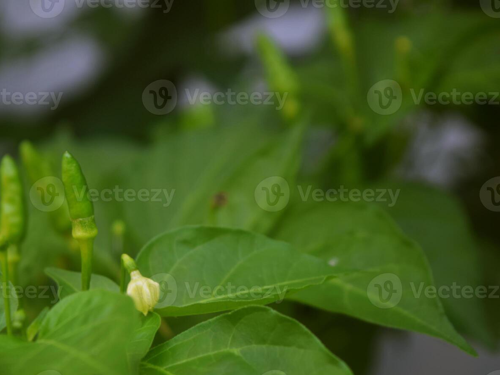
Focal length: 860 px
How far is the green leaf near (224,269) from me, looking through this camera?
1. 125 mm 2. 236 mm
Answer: 2. 236 mm
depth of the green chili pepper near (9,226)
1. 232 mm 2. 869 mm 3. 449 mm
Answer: 1. 232 mm
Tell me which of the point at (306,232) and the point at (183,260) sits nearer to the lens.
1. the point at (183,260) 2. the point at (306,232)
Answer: 1. the point at (183,260)
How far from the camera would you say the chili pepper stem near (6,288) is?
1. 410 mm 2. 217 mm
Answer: 2. 217 mm
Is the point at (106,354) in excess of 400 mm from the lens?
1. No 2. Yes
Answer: 1. No
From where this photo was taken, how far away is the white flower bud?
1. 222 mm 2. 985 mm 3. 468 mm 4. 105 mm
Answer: 1. 222 mm
